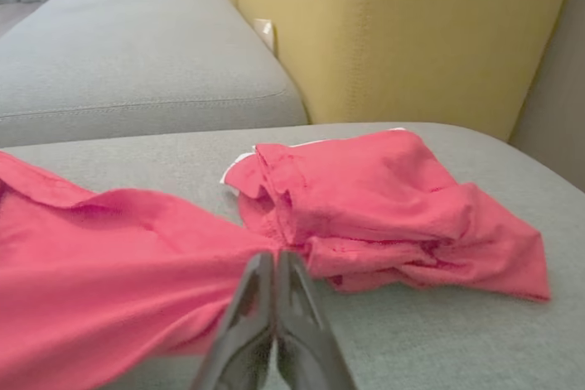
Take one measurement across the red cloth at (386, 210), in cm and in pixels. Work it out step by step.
True size ~ 16.6 cm
Opposite edges: (240, 204), (516, 217)
Apparent size = sqrt((516 - 240)**2 + (217 - 204)**2) = 276 px
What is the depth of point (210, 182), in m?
0.311
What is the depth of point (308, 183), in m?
0.217
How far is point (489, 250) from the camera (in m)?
0.213
